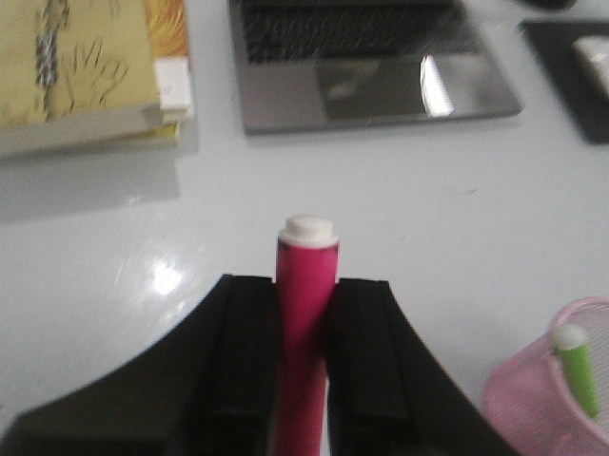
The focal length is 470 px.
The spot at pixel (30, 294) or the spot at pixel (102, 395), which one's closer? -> The spot at pixel (102, 395)
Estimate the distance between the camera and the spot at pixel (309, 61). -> Approx. 53.0 centimetres
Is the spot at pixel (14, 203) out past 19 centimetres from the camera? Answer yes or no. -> Yes
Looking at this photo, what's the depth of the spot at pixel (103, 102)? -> Approx. 38.3 centimetres
